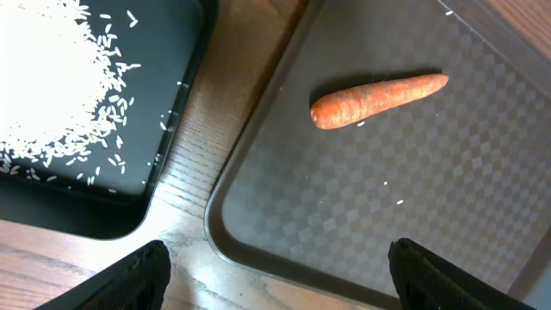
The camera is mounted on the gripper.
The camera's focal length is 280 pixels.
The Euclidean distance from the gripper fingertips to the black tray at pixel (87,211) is 18 cm.
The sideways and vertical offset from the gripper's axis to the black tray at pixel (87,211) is 14 cm to the left and 6 cm down.
